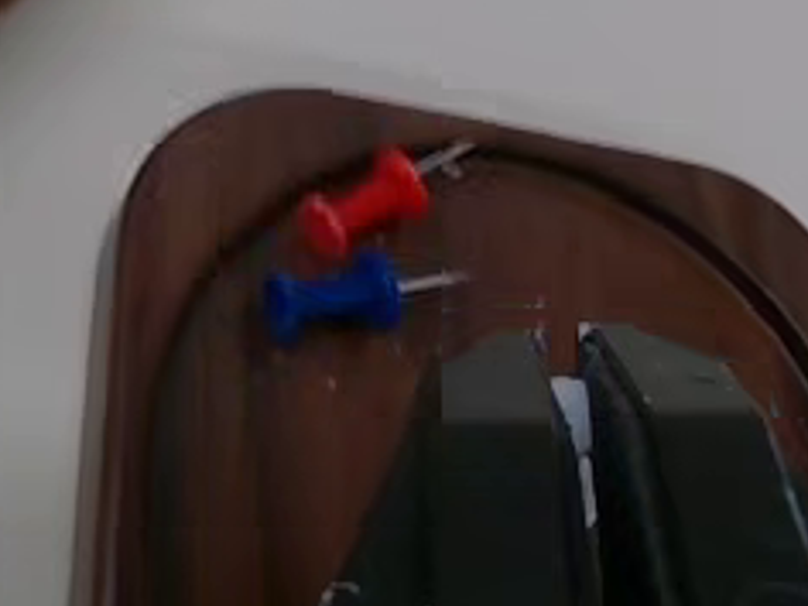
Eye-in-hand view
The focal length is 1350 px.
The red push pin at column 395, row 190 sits 15 centimetres from the camera.
